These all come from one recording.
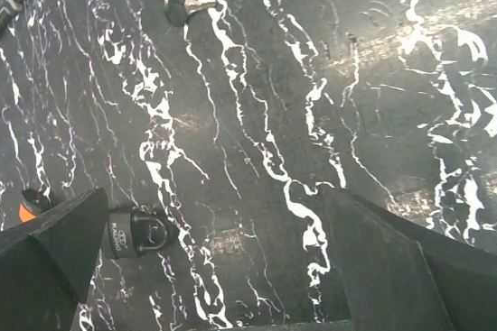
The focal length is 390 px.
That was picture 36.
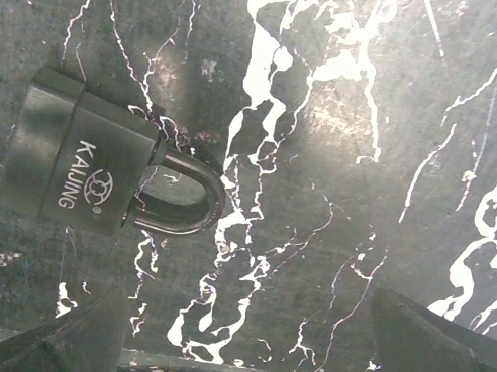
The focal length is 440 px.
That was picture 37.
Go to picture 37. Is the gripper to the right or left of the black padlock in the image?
right
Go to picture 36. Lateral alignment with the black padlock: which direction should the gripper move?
left
